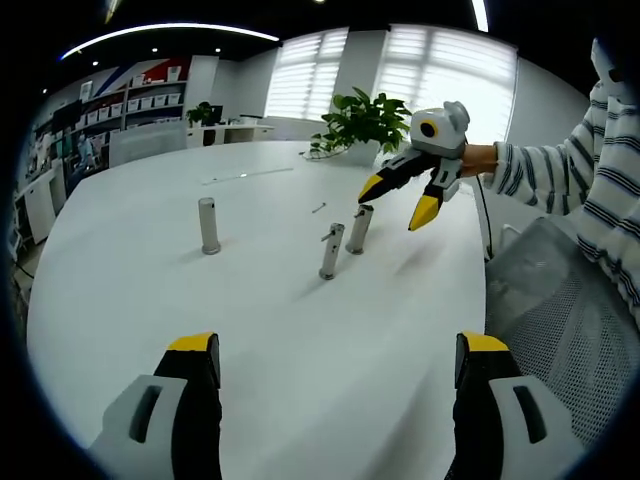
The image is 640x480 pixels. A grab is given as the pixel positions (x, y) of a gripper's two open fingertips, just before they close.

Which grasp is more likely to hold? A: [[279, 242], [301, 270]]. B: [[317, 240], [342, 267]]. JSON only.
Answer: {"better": "B", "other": "misses"}

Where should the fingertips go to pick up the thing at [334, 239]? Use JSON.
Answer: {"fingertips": [[318, 239], [343, 268]]}

